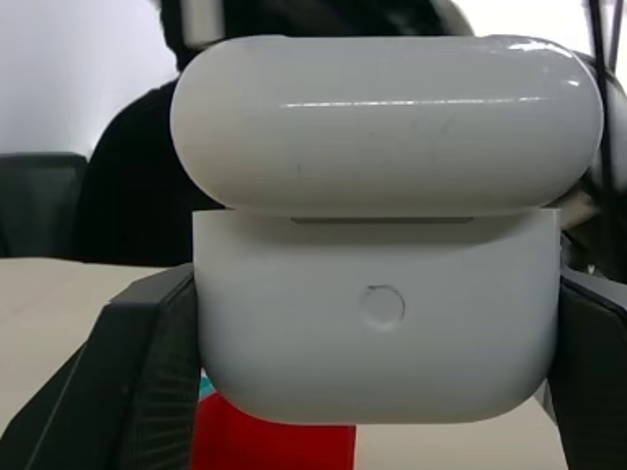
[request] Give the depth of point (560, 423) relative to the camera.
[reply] 89 millimeters or so.
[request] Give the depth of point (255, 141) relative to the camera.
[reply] 76 millimeters or so.
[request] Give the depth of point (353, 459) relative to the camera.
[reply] 330 millimeters or so.
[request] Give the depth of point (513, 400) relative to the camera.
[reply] 86 millimeters or so.
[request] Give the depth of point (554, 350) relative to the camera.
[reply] 88 millimeters or so.
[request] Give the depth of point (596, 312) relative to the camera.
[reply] 79 millimeters or so.
